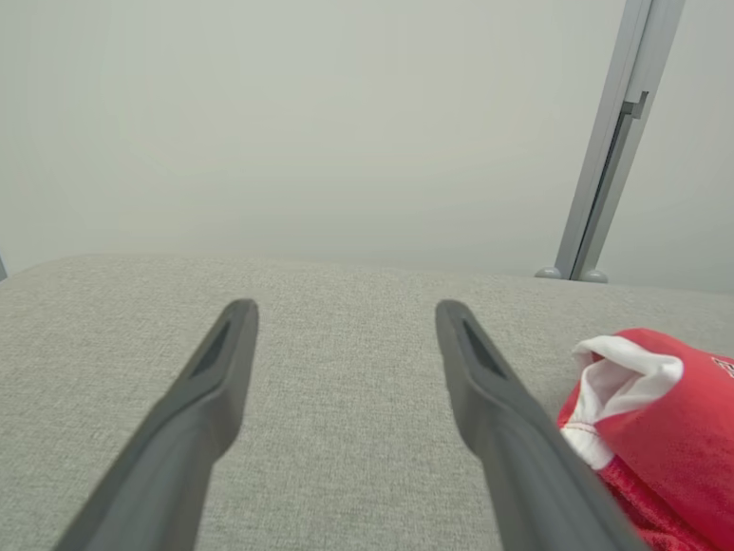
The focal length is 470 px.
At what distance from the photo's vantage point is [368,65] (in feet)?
2.092

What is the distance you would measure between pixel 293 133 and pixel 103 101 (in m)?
0.295

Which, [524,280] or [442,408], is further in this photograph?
[524,280]

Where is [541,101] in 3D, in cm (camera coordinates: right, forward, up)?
(23.7, 63.9, 23.7)

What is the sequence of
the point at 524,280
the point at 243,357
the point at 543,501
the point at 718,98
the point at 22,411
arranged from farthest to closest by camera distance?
the point at 718,98, the point at 524,280, the point at 22,411, the point at 243,357, the point at 543,501

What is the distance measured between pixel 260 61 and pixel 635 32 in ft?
1.616

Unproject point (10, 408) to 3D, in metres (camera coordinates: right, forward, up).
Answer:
(-0.205, 0.259, -0.076)

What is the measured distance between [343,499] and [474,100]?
57.6 cm

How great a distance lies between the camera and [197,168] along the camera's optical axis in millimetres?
736

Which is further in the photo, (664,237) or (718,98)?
(664,237)

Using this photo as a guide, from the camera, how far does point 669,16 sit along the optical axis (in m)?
0.577

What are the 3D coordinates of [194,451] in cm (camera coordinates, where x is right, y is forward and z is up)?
(-2.6, 6.9, -2.6)

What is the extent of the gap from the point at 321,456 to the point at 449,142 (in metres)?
0.544

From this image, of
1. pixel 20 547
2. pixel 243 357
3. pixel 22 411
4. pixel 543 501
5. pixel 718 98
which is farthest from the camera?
pixel 718 98

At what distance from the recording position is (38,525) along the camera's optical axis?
7.73 inches

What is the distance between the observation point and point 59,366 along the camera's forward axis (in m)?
0.295

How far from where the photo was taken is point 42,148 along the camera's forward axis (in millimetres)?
744

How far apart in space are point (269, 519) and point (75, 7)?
74.3 cm

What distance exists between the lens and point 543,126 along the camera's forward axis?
655mm

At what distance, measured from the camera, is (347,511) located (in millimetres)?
209

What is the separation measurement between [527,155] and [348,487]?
58.3cm

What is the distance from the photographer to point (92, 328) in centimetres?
33.7

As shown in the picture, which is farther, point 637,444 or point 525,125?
point 525,125
